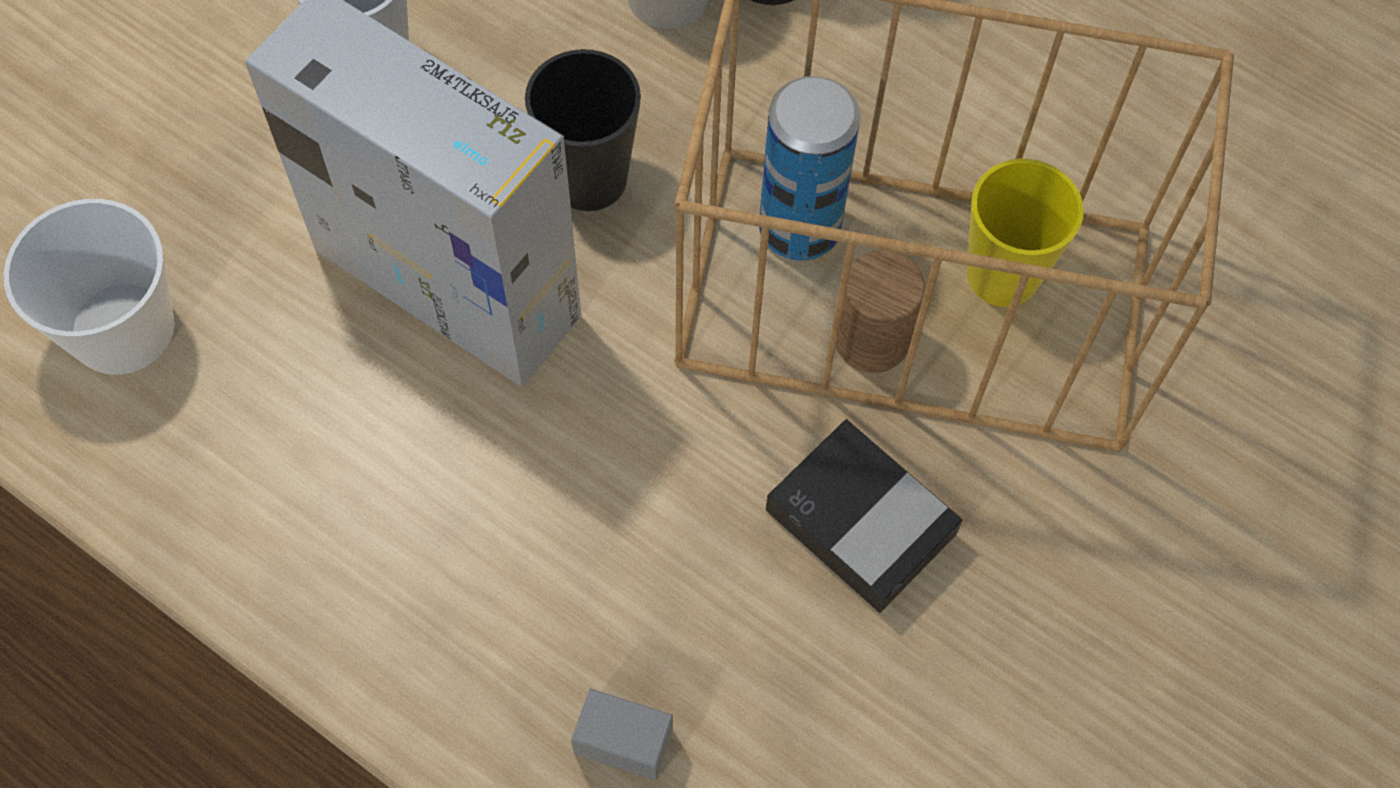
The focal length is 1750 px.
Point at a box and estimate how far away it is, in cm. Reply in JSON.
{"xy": [863, 515], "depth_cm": 101.5}
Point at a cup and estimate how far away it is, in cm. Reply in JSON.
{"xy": [586, 113], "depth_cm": 111.6}
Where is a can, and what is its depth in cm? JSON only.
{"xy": [808, 162], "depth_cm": 100.6}
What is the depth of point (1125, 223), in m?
1.12
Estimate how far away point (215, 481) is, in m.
1.05
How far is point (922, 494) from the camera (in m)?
1.02
